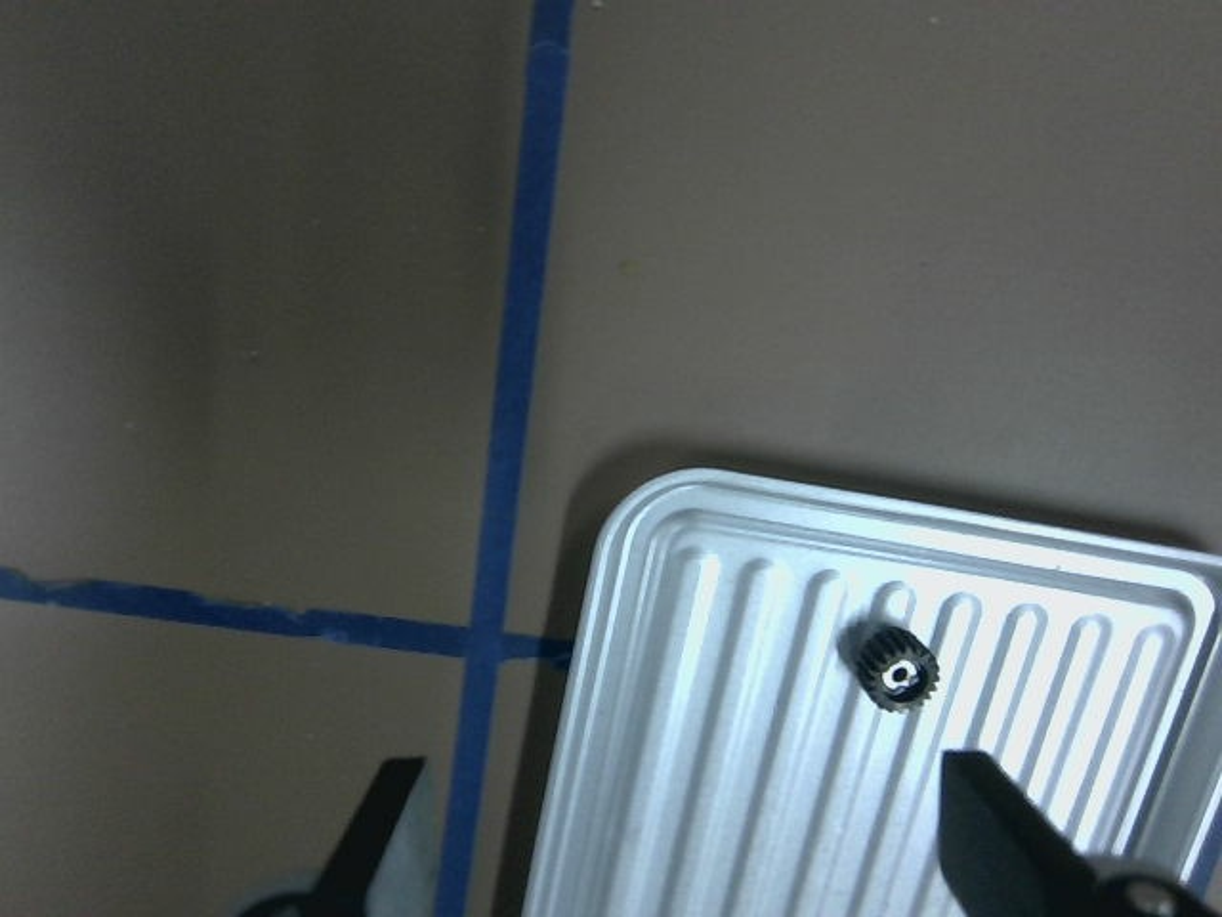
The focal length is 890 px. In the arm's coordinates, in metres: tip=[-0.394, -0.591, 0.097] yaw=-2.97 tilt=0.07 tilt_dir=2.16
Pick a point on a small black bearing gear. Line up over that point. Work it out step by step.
Small black bearing gear: pixel (898, 667)
Spot straight below the gripper: (646, 601)
Gap right in the image ≈ 0.071 m
Gap up in the image ≈ -0.019 m
Image right, in the arm's axes = (cos(yaw), sin(yaw)) = (cos(-2.97), sin(-2.97)) = (-0.985, -0.171)
Image up, in the arm's axes = (-sin(yaw), cos(yaw)) = (0.171, -0.985)
Move = gap right × image right + gap up × image up = 0.071 × (-0.985, -0.171) + (-0.019) × (0.171, -0.985) = (-0.073, 0.007) m
Goal = tip + move = (-0.394, -0.591) + (-0.073, 0.007) = (-0.467, -0.584) m
Length of the move = √((-0.073)² + 0.007²) = 0.073 m
Already lined up (within 0.02 m)? 0.073 ≥ 0.02, so no
